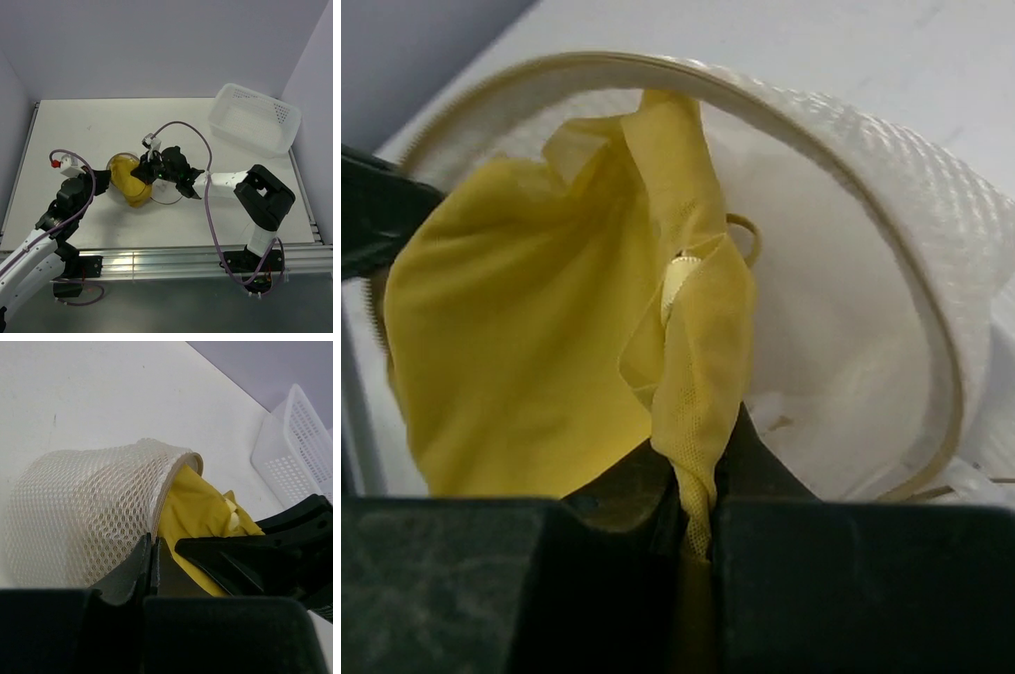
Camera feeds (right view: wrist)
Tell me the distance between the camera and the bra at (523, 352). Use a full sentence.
The distance between the lens and the bra at (523, 352) is 16.0 cm.
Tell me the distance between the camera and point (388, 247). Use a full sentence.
The distance between the lens and point (388, 247) is 14.4 cm.
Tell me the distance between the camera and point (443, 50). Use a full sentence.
The distance between the lens and point (443, 50) is 51.7 cm.
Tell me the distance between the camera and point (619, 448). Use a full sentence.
The distance between the lens and point (619, 448) is 15.4 cm.
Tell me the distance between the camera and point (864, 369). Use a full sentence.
The distance between the lens and point (864, 369) is 21.6 cm.
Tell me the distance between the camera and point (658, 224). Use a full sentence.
The distance between the lens and point (658, 224) is 11.2 cm.
